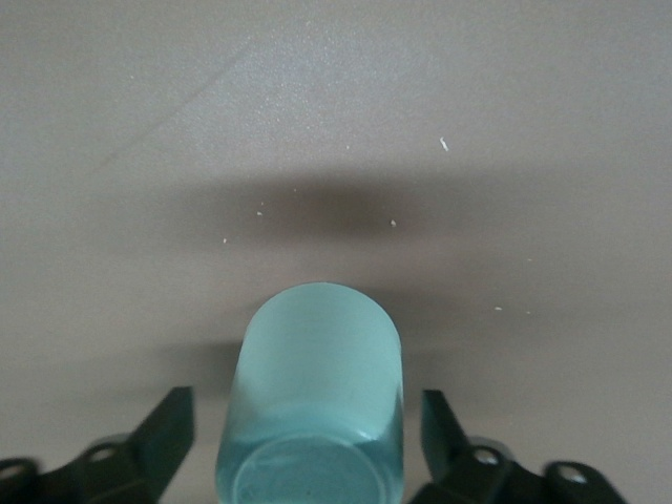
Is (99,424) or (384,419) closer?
(384,419)

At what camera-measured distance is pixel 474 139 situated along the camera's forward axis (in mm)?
170

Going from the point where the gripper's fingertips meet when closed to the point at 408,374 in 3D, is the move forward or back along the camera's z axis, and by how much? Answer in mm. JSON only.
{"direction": "forward", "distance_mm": 35}

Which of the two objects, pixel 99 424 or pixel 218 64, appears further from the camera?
pixel 99 424

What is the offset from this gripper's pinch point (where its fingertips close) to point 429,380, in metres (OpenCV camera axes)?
(0.056, 0.003, 0.036)

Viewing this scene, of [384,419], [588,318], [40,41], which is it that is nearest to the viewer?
[384,419]

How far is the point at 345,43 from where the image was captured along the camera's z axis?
161mm

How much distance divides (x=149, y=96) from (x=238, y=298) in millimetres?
94

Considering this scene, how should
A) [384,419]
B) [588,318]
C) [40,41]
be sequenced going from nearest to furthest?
[384,419] < [40,41] < [588,318]

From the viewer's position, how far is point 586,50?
0.530 feet

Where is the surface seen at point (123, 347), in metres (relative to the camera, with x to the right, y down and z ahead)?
(-0.104, 0.045, 0.194)

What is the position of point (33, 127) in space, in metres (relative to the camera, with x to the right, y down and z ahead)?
(-0.128, -0.053, 0.169)

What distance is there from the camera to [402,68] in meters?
0.163

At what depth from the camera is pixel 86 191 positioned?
0.176 meters

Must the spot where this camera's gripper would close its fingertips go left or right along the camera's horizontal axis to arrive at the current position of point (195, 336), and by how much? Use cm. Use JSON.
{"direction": "left", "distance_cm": 5.7}

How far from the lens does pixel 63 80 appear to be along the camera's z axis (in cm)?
16.4

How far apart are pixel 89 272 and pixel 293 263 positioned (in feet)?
0.308

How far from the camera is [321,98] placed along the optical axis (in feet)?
0.545

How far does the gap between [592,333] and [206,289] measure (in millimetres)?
184

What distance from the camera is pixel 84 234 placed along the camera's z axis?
7.10 inches

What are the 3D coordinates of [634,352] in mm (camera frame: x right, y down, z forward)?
(144, 48, 195)

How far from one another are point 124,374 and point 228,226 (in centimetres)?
9.3

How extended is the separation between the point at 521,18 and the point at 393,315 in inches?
5.29

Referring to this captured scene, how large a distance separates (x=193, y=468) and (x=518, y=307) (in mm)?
184

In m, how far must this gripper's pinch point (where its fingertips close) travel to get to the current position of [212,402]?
0.066

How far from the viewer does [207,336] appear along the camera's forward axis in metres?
0.193

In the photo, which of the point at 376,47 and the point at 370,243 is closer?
the point at 376,47
